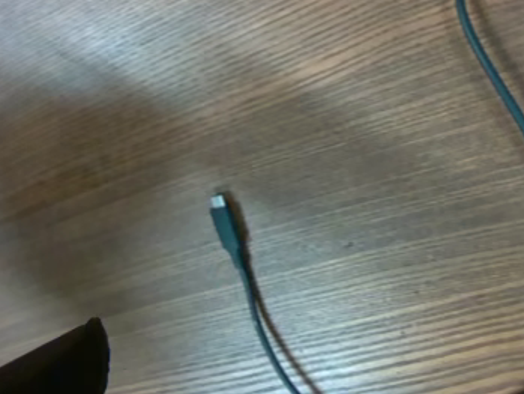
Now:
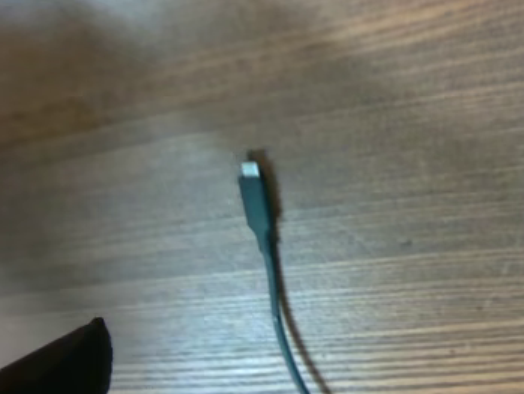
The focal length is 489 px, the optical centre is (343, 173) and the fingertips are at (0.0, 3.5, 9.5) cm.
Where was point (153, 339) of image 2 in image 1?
[165, 355]
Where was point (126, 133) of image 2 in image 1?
[122, 186]
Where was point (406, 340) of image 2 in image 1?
[363, 328]
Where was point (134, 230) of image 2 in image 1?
[138, 264]
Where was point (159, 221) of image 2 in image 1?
[156, 254]
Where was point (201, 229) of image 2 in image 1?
[189, 256]
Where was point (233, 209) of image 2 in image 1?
[210, 236]
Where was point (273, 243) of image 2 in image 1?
[245, 260]
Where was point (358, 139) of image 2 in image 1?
[296, 166]
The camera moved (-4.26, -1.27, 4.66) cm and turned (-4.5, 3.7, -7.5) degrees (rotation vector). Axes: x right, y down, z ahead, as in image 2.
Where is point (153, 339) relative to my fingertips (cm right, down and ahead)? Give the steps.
Match in image 1: (165, 355)
Lens distortion: small
With the camera's turn undone = (165, 355) rotated by (4.5, -3.7, 7.5) degrees = (113, 290)
Shift in y = 290 - 339 = -49 px
Pixels from centre = 290 - 173 = 117 px
Depth = (focal length × move down - pixels from centre × move ahead) / shift = (489 × (-1.27) - 117 × 4.66) / (-49) = (-621.03 - 545.22) / (-49) = -1166.25 / (-49) = 23.8 cm
Right of the camera = (x - centre x) × depth / focal length = (153 - 343) × 23.8 / 489 = -9.2 cm
Down from the camera = (y - centre y) × depth / focal length = (339 - 173) × 23.8 / 489 = 8.1 cm
Offset = (right, down, depth) - fingertips = (-9.2, 8.1, 23.8) - (0.0, 3.5, 9.5) = (-9.2, 4.6, 14.3) cm
Between the fingers? no
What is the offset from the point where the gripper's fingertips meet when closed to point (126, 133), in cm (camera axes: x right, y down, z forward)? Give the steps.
Match in image 1: (122, 186)
Lens distortion: small
With the camera's turn undone = (122, 186) rotated by (4.5, -3.7, 7.5) degrees = (85, 115)
Shift in x = 85 - 126 = -41 px
Pixels from centre = 85 - 343 = -258 px
Depth = (focal length × move right - pixels from centre × move ahead) / shift = (489 × (-4.26) - (-258) × 4.66) / (-41) = (-2083.14 - (-1202.28)) / (-41) = -880.86 / (-41) = 21.5 cm
Right of the camera = (x - centre x) × depth / focal length = (126 - 343) × 21.5 / 489 = -9.5 cm
Down from the camera = (y - centre y) × depth / focal length = (133 - 173) × 21.5 / 489 = -1.8 cm
Offset = (right, down, depth) - fingertips = (-9.5, -1.8, 21.5) - (0.0, 3.5, 9.5) = (-9.5, -5.3, 12.0) cm
Between the fingers? no
